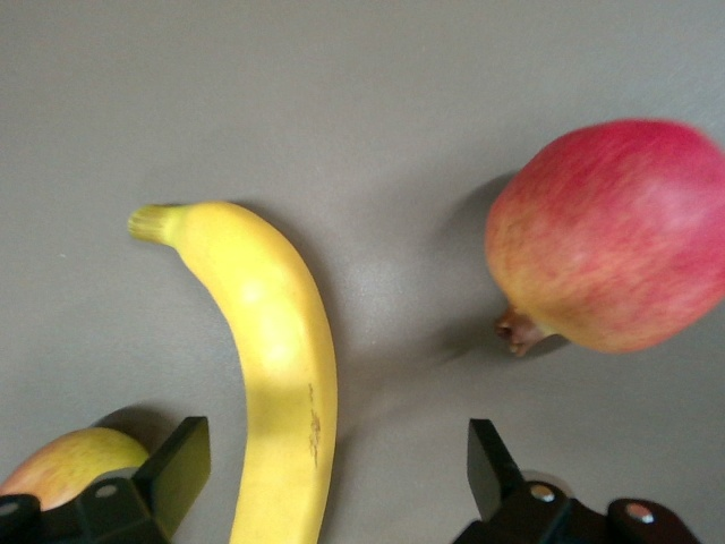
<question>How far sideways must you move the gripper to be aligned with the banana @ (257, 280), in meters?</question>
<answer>0.032 left</answer>
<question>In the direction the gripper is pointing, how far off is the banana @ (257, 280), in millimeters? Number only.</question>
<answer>13</answer>
